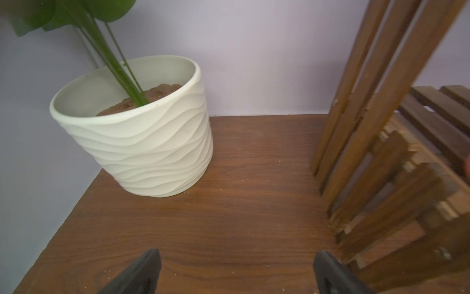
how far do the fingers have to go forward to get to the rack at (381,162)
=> The rack at (381,162) lies ahead of the gripper tips, along the gripper axis, by 0.079 meters.
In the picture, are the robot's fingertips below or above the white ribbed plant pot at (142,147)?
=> The robot's fingertips appear below the white ribbed plant pot at (142,147) in the picture.
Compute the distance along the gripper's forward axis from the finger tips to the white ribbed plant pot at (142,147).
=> To be level with the white ribbed plant pot at (142,147), the gripper must still advance 0.138 meters.
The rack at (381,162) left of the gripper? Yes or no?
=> No
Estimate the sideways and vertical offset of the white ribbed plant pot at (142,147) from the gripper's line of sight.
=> The in-plane displacement between the gripper axis and the white ribbed plant pot at (142,147) amounts to 0.122 meters to the left and 0.001 meters up.
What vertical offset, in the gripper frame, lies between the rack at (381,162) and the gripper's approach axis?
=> The vertical component of the rack at (381,162)'s offset from the gripper axis, in the wrist image, is 0.012 meters up.
